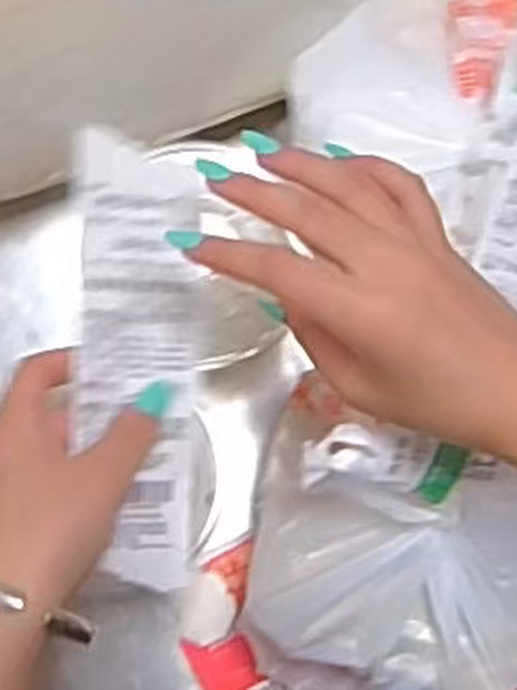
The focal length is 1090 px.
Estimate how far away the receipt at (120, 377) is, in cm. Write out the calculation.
Edges: (137, 144), (132, 586)
Physical size ≈ 19.0 cm
Size in pixels = sqrt((137 - 132)^2 + (586 - 144)^2) = 442 px
Distance = focal length * physical size / size in pixels = 1090 * 19.0 / 442 = 46.9 cm
